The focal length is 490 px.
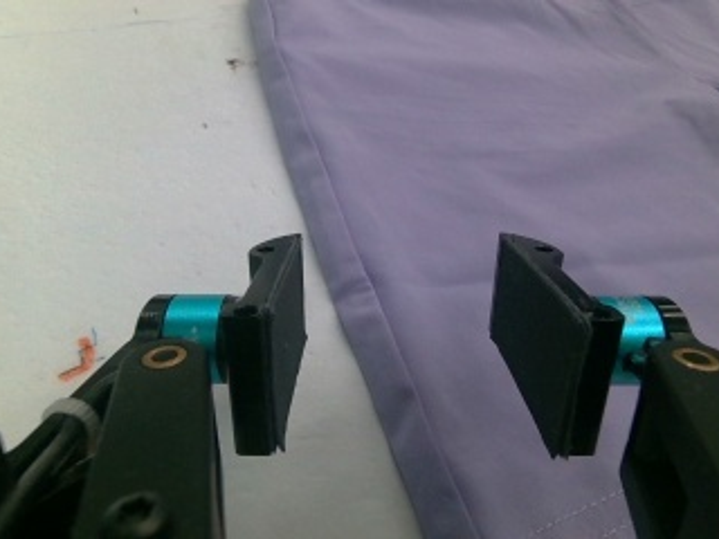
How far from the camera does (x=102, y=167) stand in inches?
6.09

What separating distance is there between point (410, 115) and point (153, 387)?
0.530 feet

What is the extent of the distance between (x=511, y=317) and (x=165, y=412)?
6.8 centimetres

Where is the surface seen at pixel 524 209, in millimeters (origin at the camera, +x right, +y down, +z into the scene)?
(58, -21, 172)

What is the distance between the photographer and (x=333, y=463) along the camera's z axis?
0.360 ft

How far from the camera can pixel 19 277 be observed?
0.414ft

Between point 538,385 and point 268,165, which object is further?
point 268,165

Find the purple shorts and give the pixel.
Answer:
[576, 144]

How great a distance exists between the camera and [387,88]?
0.677 feet

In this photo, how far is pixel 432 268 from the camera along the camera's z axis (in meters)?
0.15

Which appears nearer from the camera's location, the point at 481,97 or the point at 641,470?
the point at 641,470

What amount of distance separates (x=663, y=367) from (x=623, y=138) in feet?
0.58

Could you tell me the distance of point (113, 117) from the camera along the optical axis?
170 mm

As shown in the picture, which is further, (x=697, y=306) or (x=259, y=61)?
(x=259, y=61)

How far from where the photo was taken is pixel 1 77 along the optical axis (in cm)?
17.4

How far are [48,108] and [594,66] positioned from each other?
0.814 ft

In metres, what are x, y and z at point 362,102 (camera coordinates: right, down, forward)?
(0.001, -0.068, 0.198)

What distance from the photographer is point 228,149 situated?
16.9 cm
